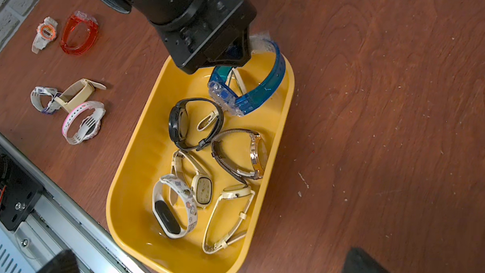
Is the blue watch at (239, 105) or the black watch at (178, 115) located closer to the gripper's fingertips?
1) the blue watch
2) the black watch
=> 1)
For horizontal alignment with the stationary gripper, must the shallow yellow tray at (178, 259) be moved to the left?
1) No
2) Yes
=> 1)
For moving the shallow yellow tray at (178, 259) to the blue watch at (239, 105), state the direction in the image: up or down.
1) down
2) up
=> 2)
